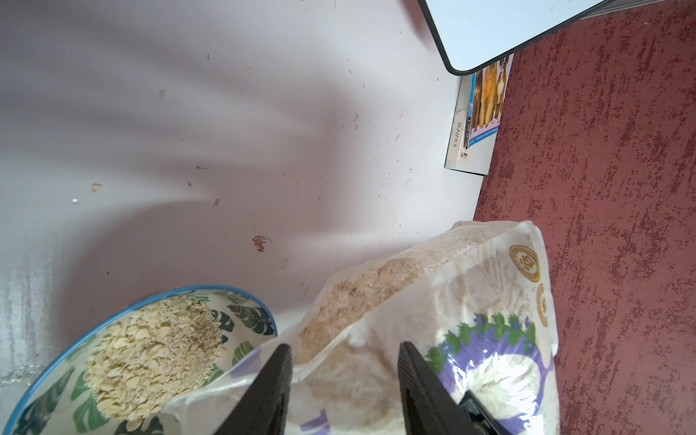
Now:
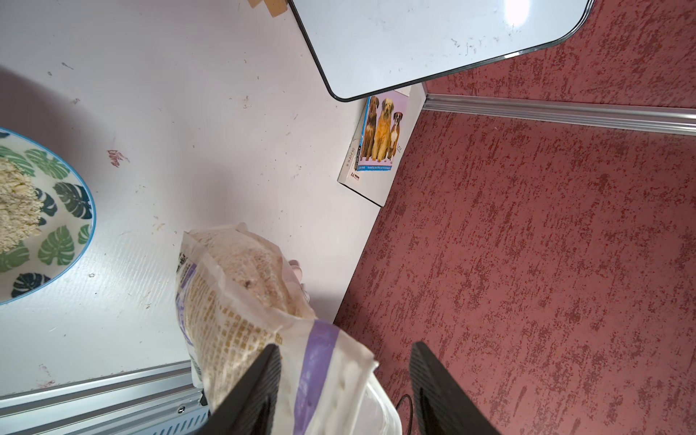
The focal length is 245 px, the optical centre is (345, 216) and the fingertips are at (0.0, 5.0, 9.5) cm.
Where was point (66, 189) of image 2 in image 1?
[243, 310]
